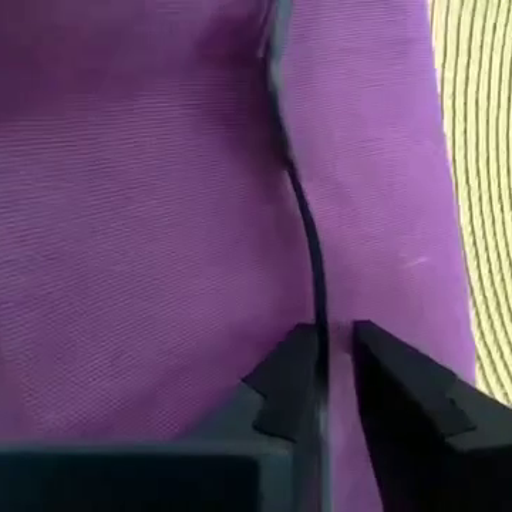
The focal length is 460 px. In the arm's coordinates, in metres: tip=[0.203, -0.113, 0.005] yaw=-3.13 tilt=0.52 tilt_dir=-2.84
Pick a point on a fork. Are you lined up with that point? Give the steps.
Fork: pixel (317, 276)
Spot straight below the gripper: (319, 329)
Gap right in the image ~ -0.002 m
Gap up in the image ~ 0.015 m
Image right, in the arm's axes = (cos(yaw), sin(yaw)) = (cos(-3.13), sin(-3.13)) = (-1.000, -0.012)
Image up, in the arm's axes = (-sin(yaw), cos(yaw)) = (0.012, -1.000)
Move = gap right * image right + gap up * image up = -0.002 * (-1.000, -0.012) + 0.015 * (0.012, -1.000) = (0.002, -0.015) m
New position = tip + move = (0.203, -0.113) + (0.002, -0.015) = (0.205, -0.128) m
Distance to move = sqrt(0.002**2 + (-0.015)**2) = 0.015 m
Lined up (within 0.02 m)? 0.015 < 0.02, so yes
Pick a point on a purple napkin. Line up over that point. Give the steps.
Purple napkin: pixel (94, 214)
Spot straight below the gripper: (319, 329)
Gap right in the image ~ -0.050 m
Gap up in the image ~ 0.033 m
Image right, in the arm's axes = (cos(yaw), sin(yaw)) = (cos(-3.13), sin(-3.13)) = (-1.000, -0.012)
Image up, in the arm's axes = (-sin(yaw), cos(yaw)) = (0.012, -1.000)
Move = gap right * image right + gap up * image up = -0.050 * (-1.000, -0.012) + 0.033 * (0.012, -1.000) = (0.050, -0.032) m
New position = tip + move = (0.203, -0.113) + (0.050, -0.032) = (0.253, -0.145) m
Distance to move = sqrt(0.050**2 + (-0.032)**2) = 0.059 m
Lined up already (within 0.02 m)? 0.059 >= 0.02, so no
